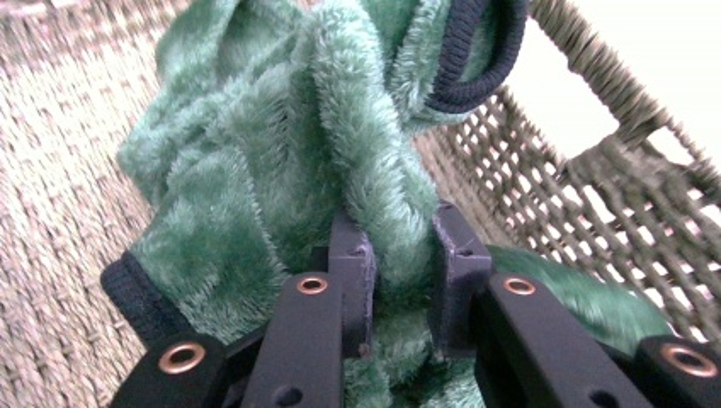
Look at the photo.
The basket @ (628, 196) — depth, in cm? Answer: Depth: 14.3 cm.
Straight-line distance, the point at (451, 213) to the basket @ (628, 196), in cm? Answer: Roughly 9.5 cm.
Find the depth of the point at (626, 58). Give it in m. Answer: Roughly 0.122 m from the viewpoint.
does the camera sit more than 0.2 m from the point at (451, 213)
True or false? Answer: false
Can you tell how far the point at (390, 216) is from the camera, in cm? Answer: I'd estimate 8.7 cm.
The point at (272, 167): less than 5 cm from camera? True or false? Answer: false
